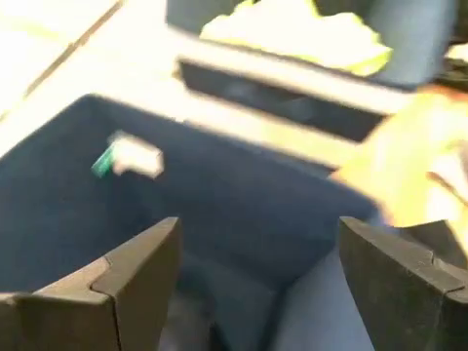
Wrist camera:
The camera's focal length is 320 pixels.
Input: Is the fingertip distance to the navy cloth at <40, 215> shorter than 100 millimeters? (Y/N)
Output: N
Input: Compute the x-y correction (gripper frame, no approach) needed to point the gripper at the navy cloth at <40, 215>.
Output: 178 millimeters left, 68 millimeters down
